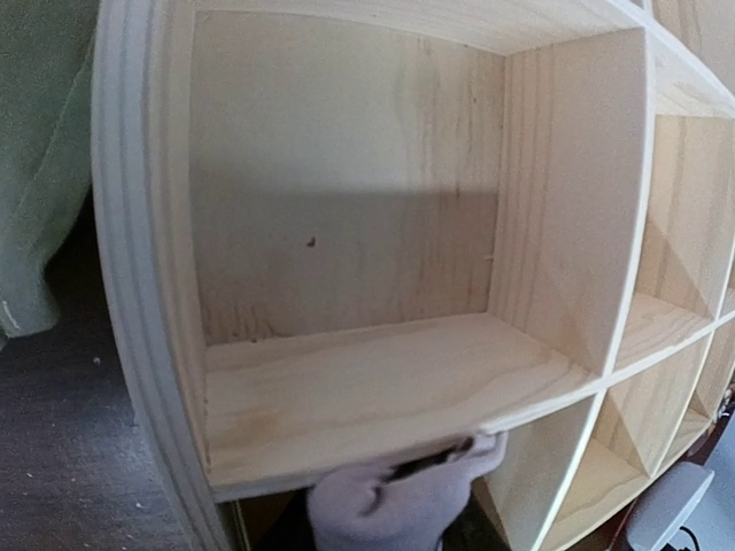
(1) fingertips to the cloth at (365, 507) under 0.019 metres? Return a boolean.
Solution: false
